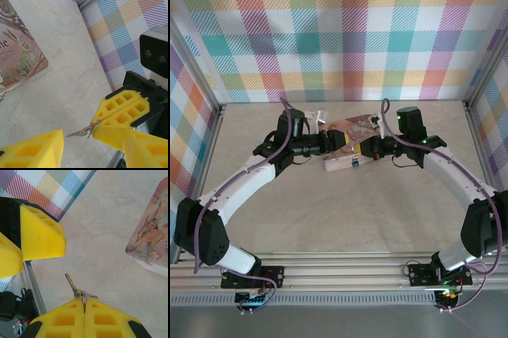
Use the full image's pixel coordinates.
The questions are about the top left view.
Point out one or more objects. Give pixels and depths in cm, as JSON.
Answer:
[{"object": "pink floral rectangular tin", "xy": [6, 52], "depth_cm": 25.6}]

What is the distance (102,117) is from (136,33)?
61.1 cm

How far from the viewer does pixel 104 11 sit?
2.279ft

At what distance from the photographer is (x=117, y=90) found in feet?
0.524

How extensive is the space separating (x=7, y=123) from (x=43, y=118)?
8.5 cm

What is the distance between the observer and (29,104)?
1.142 feet

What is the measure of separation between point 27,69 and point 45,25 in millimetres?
264

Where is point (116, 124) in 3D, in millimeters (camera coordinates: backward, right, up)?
(-126, 30, -38)

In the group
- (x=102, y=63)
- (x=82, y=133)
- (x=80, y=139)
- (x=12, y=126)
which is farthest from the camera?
(x=102, y=63)

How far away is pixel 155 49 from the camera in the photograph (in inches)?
5.14

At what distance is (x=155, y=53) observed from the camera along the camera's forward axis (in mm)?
133

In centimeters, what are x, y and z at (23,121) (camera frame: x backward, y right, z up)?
(-32.4, -14.0, -8.6)

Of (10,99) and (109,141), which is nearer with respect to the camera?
(109,141)

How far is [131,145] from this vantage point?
0.075m

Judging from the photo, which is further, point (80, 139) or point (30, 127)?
point (80, 139)

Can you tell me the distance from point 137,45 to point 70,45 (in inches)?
12.62

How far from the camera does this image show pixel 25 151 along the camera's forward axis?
2.91 inches

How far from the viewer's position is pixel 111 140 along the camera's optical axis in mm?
128
